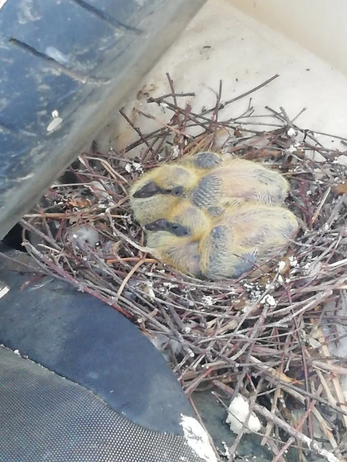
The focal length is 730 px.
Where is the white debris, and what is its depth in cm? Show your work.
Location: (241, 416)
Opposite edges: (231, 401), (252, 431)
Size in the image = √((252 - 231)² + (431 - 401)²) = 37 px
Actual size ≈ 2.1 cm
Distance from the camera = focal length · actual size / size in the image = 730 · 2.1 / 37 = 41.4 cm
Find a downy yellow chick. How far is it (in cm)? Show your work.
Location: (204, 185)
Opposite edges: (130, 193), (283, 178)
Size in the image = √((283 - 130)² + (193 - 178)²) = 154 px
Actual size ≈ 10.2 cm
Distance from the camera = focal length · actual size / size in the image = 730 · 10.2 / 154 = 48.4 cm
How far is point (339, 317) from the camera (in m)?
0.449
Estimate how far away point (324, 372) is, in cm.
44.4
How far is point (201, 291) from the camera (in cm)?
46.3
